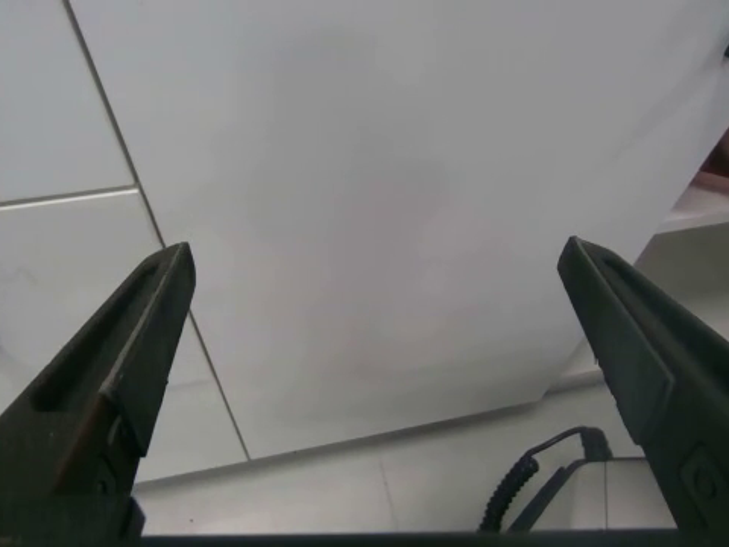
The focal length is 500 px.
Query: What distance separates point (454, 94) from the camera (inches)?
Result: roughly 10.9 inches
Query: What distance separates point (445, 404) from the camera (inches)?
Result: roughly 24.8 inches
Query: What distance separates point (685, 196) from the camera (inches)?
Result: roughly 19.2 inches
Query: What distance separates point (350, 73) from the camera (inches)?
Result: roughly 9.8 inches
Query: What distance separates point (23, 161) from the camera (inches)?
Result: roughly 9.5 inches
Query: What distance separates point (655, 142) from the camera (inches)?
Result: roughly 13.8 inches
